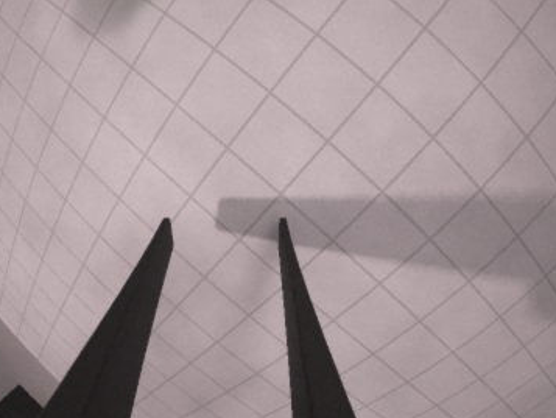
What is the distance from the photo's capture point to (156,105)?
0.133 meters

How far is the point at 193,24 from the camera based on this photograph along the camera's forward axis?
11.9cm

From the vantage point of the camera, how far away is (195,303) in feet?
0.534

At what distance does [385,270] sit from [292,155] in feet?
0.194

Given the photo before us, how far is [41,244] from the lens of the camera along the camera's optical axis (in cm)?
17.9

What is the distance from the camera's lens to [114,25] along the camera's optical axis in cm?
12.5

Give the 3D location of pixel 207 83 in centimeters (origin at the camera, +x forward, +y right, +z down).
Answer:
(12.6, -2.6, -4.8)

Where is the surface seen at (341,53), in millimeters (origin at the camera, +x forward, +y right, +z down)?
(113, 23, -54)

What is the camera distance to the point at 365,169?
0.125 m

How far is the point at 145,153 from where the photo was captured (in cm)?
14.2

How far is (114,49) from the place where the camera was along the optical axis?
12.9cm

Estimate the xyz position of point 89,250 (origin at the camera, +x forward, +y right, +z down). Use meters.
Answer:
(0.169, -0.101, 0.023)

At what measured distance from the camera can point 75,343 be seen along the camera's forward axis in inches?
8.02
